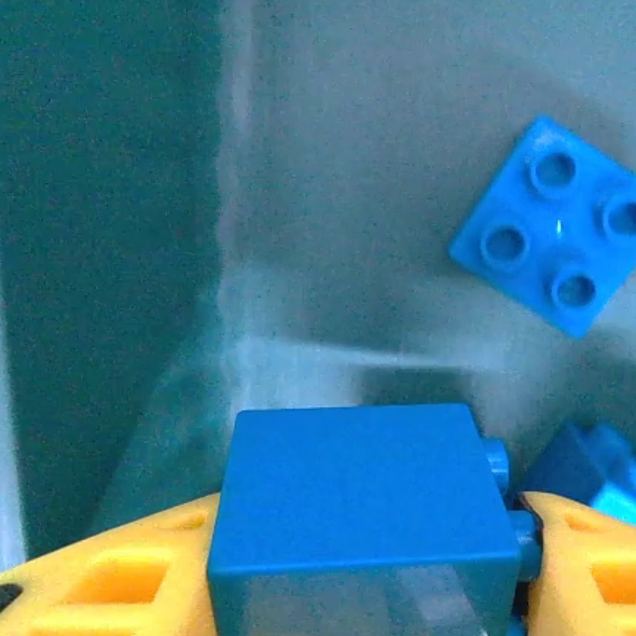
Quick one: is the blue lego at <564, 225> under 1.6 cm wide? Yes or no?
no

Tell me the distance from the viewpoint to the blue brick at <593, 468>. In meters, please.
Roughly 0.117 m from the viewpoint.

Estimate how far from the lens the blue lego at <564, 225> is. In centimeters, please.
Roughly 11.0 cm from the viewpoint.

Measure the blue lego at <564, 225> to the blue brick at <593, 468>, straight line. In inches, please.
About 1.9 in apart.

